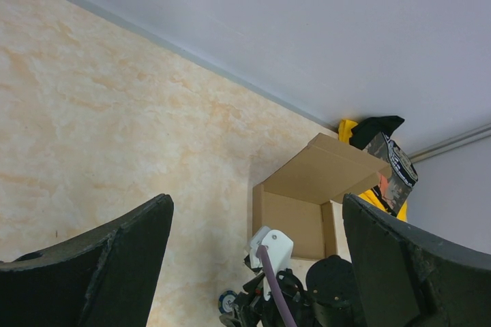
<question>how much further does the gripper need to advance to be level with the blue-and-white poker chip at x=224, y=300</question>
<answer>About 56 millimetres along the axis.</answer>
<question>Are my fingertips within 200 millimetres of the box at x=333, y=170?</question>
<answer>No</answer>
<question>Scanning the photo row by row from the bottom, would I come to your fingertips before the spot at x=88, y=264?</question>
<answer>No.</answer>
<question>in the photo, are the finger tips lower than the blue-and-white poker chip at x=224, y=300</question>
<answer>No.</answer>
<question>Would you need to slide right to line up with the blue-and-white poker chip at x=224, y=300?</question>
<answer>No</answer>
